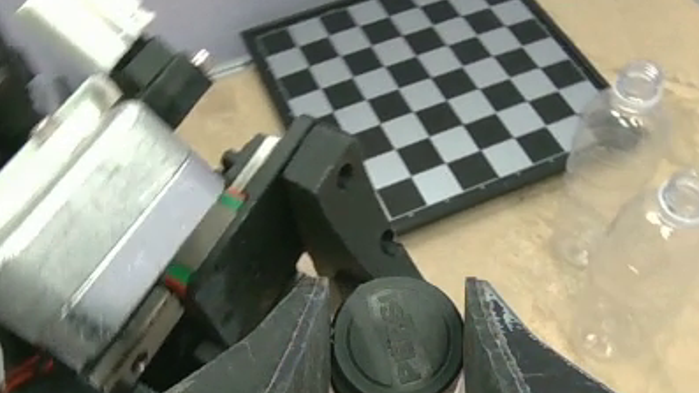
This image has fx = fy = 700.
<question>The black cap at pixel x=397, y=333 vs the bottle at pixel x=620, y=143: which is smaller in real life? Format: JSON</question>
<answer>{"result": "black cap"}</answer>
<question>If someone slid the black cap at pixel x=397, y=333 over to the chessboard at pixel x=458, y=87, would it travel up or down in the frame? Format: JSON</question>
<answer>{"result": "up"}</answer>
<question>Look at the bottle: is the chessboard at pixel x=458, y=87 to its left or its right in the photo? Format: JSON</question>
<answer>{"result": "left"}</answer>
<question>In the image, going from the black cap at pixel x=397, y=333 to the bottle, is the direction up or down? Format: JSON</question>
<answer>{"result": "up"}</answer>
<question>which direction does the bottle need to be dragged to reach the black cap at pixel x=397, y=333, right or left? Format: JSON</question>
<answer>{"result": "left"}</answer>
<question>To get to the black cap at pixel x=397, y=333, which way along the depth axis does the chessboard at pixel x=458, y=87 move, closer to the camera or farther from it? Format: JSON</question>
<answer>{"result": "closer"}</answer>
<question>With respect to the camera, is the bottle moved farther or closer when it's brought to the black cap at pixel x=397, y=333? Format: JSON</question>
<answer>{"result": "closer"}</answer>
